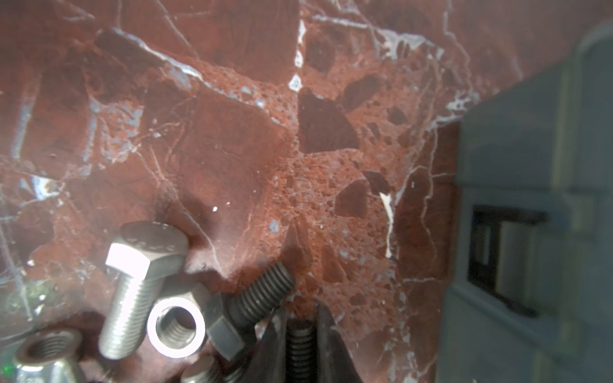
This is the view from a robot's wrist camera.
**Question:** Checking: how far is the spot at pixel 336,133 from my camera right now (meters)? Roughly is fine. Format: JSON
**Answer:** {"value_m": 0.09}

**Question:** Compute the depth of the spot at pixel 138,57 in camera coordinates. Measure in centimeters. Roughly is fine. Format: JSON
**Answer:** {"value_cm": 9}

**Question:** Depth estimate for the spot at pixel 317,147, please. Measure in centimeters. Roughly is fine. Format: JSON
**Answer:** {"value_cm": 9}

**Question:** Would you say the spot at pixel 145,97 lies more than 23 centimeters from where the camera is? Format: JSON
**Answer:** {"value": false}

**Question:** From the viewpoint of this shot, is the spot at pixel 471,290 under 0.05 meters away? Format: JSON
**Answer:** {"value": false}

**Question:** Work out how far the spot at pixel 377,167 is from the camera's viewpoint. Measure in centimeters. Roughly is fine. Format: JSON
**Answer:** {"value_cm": 9}

